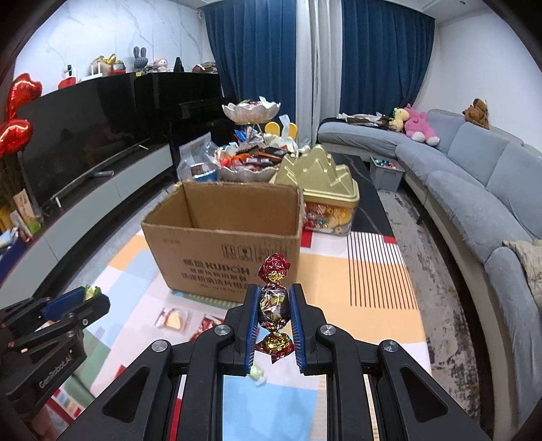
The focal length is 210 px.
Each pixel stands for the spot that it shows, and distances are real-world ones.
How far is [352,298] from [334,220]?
0.614 feet

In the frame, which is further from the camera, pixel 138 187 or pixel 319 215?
pixel 138 187

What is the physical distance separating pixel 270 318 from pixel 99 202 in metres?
1.435

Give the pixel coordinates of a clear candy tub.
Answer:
(325, 190)

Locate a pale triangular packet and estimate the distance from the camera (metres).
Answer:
[174, 319], 0.298 metres

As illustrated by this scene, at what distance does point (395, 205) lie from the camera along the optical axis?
4.584 ft

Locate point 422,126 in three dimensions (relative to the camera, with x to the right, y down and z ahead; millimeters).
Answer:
(1593, -1144, 1595)

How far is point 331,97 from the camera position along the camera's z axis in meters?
2.142

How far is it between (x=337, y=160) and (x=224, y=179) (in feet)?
1.995

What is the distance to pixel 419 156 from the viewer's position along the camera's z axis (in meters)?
1.167

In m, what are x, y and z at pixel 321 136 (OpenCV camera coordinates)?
(0.446, -0.908, 1.780)

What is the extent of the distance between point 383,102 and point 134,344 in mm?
3024

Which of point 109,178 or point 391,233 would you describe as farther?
point 109,178

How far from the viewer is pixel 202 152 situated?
0.669 metres

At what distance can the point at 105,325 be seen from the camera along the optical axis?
0.900ft

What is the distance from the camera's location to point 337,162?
3.024ft

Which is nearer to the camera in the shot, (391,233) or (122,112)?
(391,233)

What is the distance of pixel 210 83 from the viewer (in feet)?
6.931

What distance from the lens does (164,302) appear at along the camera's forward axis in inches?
13.18
